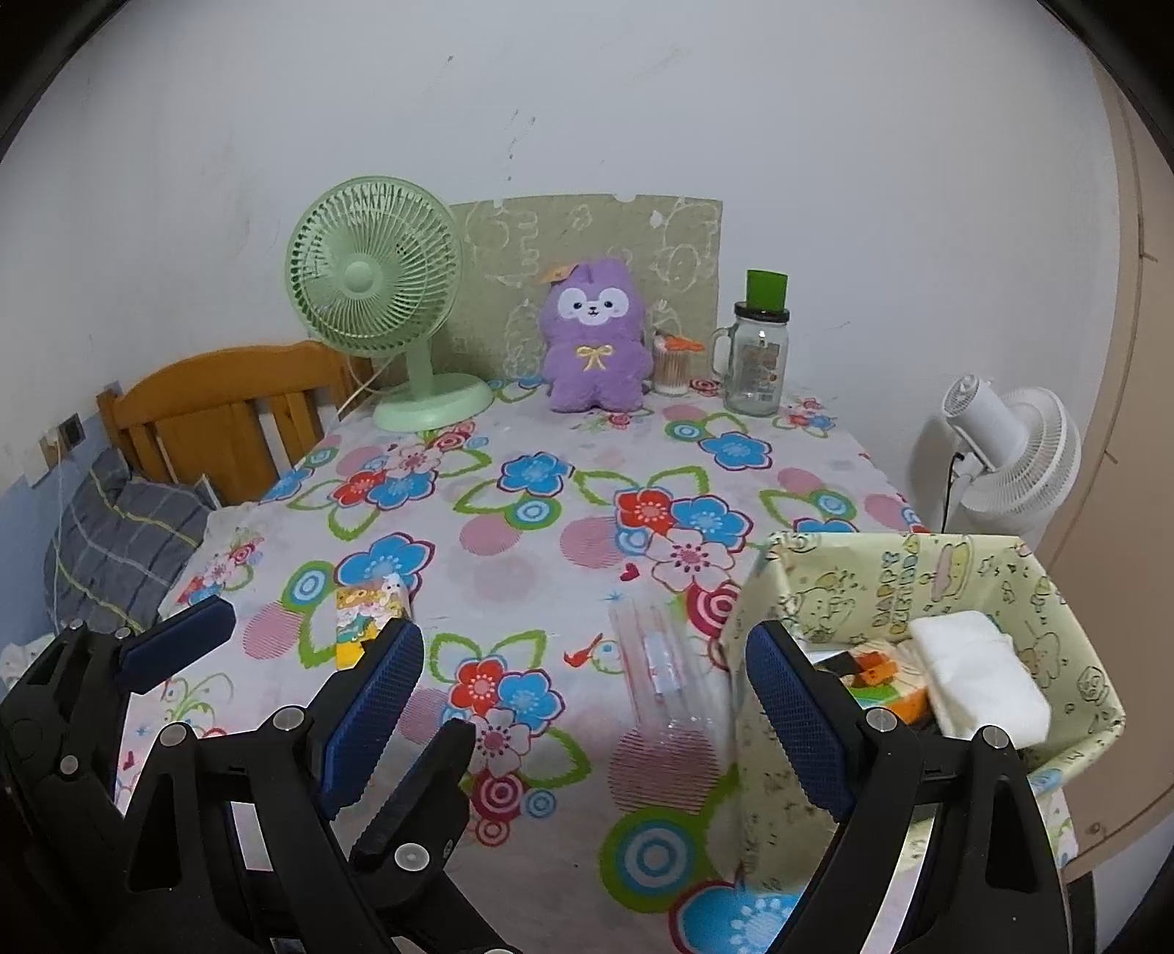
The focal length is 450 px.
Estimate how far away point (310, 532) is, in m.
0.38
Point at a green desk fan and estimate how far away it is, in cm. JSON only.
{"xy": [373, 263], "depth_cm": 38.6}
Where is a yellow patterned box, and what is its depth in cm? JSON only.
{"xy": [833, 588], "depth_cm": 20.9}
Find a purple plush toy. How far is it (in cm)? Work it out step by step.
Position in the image: (593, 312)
Edges: (546, 339), (641, 333)
Apparent size = √((641 − 546)² + (339 − 333)²) = 95 px
True size ≈ 12.4 cm
Distance = focal length × true size ÷ apparent size = 450 × 12.4 ÷ 95 = 58.7 cm
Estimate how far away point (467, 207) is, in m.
0.54
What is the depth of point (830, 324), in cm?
60.7
